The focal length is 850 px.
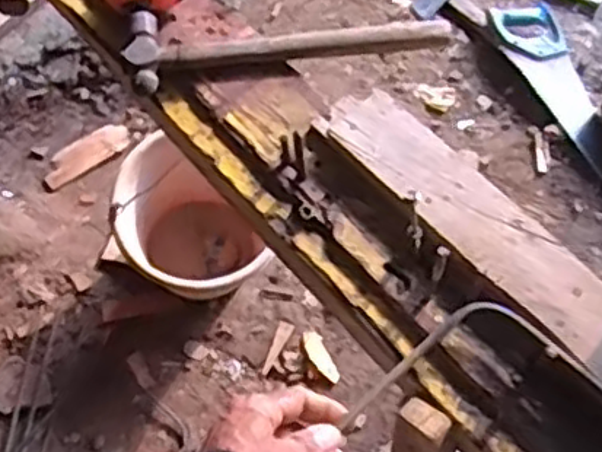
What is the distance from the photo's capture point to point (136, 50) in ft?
2.384

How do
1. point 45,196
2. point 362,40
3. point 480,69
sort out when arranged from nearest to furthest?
point 362,40 < point 45,196 < point 480,69

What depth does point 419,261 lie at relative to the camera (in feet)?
2.095

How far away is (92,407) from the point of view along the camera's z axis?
1.456m

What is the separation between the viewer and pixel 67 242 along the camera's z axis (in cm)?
162.0

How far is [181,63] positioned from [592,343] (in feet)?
1.312

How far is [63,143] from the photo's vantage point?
1.712 meters

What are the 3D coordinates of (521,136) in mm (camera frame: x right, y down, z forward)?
(453, -185, 1776)

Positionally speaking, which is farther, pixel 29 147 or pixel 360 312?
pixel 29 147

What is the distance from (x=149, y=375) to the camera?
4.943 ft

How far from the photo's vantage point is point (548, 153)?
5.758 feet

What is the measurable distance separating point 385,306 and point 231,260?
0.975 metres

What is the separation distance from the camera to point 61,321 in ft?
5.007

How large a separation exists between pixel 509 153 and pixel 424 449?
1.241 meters

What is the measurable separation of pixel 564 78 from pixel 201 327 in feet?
3.088

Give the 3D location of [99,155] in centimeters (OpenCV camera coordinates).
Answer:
(-40.7, -14.3, 170.9)

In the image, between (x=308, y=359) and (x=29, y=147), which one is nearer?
(x=308, y=359)

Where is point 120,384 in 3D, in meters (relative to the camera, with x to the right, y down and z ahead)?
(-0.315, 0.276, 1.469)

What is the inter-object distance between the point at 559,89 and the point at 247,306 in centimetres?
82.4

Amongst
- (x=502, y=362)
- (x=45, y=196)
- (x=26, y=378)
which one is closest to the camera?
(x=502, y=362)

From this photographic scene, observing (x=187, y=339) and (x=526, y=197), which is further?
(x=526, y=197)

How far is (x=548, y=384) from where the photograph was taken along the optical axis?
23.48 inches

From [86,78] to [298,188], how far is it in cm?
122.6
